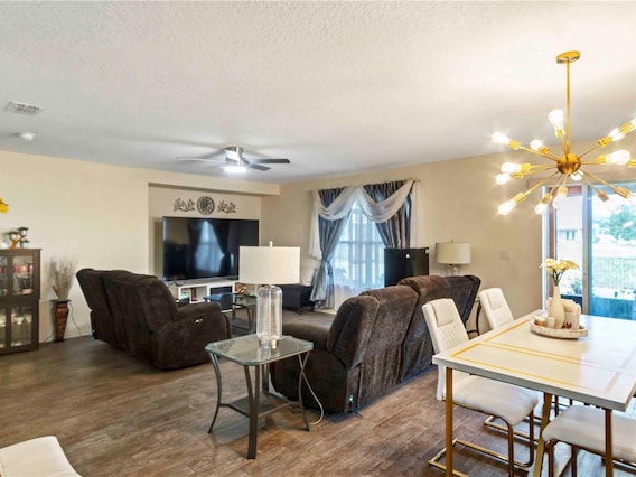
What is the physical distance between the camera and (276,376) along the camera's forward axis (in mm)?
3245

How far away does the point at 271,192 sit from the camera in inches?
305

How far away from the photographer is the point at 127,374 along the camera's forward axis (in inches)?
155

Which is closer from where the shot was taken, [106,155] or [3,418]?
[3,418]

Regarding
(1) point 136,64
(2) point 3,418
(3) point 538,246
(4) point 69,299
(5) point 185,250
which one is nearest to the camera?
(1) point 136,64

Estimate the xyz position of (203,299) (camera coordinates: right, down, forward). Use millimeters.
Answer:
(-1975, 1054, 6583)

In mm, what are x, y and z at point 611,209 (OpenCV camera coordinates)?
(3297, -320, 4131)

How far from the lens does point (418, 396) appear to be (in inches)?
131

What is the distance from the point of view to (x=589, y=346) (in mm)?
2234

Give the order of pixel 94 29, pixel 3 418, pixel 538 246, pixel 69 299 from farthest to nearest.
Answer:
1. pixel 69 299
2. pixel 538 246
3. pixel 3 418
4. pixel 94 29

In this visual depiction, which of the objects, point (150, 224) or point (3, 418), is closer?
point (3, 418)

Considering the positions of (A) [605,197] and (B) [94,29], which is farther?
(A) [605,197]

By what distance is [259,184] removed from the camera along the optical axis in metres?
7.55

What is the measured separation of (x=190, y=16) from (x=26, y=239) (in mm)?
4565

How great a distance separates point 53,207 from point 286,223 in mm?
3885

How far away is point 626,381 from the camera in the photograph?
170cm

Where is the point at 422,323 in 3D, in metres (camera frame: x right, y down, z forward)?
(1.01, 0.81, 3.59)

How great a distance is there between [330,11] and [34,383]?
4177 mm

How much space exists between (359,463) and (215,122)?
3.11 m

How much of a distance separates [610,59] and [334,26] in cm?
178

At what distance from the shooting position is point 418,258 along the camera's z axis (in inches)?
206

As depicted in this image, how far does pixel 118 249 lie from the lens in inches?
229

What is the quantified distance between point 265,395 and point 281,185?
5.29m
